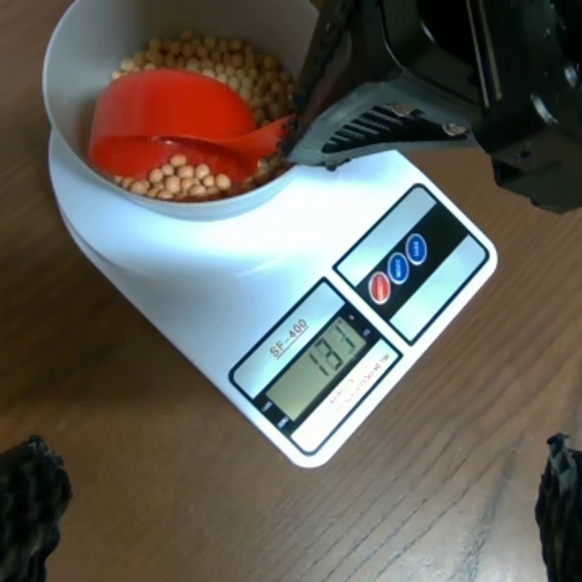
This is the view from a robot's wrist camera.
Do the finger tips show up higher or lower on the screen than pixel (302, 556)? Higher
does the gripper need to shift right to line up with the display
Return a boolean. True
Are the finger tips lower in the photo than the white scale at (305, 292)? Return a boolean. True
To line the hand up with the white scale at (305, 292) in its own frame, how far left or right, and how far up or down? 0.001 m left, 0.041 m down
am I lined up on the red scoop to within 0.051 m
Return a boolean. False
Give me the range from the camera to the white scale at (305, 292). 0.257 m
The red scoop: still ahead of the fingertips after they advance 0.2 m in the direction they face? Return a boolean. False
